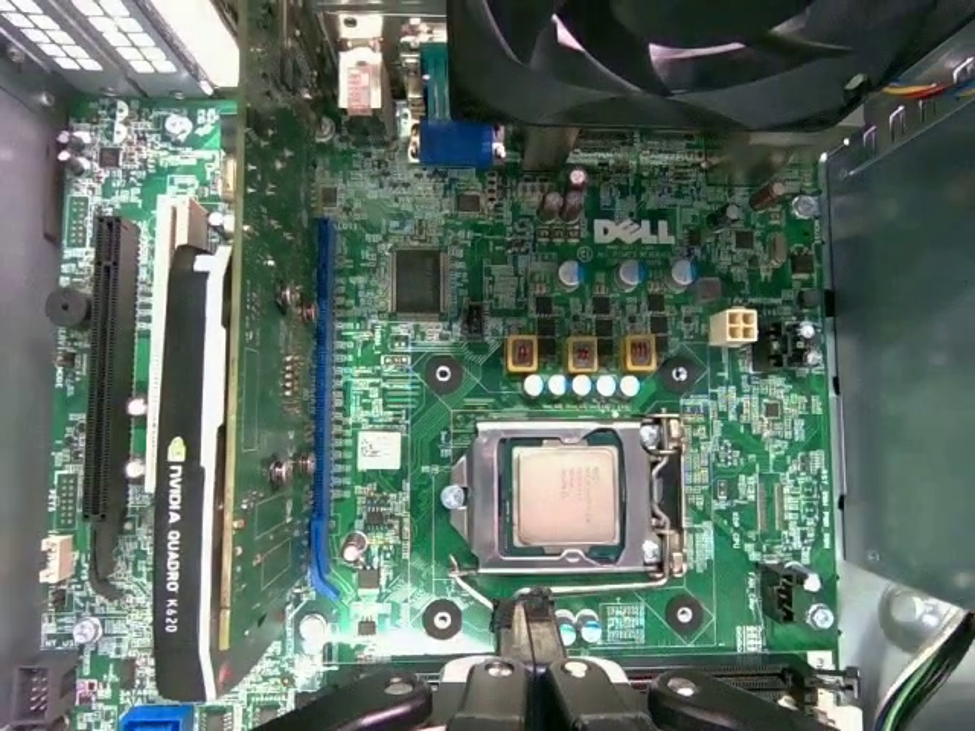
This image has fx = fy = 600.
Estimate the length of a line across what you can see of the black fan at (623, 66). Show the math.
Physical size ≈ 9.5 cm
Endpoints: (450, 66), (910, 66)
Size in the image = 910 - 450 = 460 px
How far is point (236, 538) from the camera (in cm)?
11.6
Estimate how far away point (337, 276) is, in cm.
19.1
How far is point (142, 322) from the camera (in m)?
0.185
